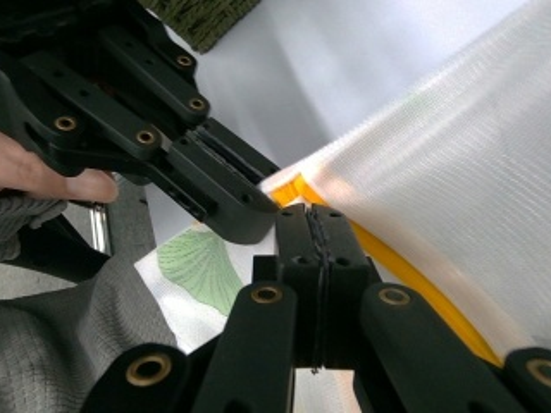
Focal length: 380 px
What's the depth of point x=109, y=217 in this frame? 131 cm
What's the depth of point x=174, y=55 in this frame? 16 cm
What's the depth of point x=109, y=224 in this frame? 129 cm
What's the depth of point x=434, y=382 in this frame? 5 cm
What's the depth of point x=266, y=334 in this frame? 6 cm
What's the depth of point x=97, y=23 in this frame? 15 cm
